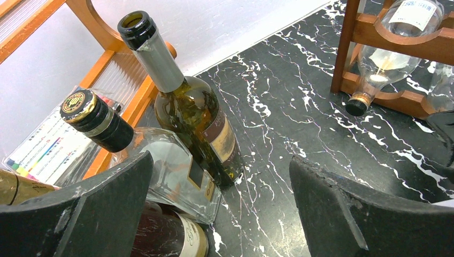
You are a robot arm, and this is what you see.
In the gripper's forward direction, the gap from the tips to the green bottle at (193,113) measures 3.5 inches.
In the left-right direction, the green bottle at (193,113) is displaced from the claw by 1.1 inches left.
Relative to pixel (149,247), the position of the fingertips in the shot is higher.
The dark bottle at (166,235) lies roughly 5.6 inches from the fingertips.
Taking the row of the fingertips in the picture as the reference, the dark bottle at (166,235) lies below it.
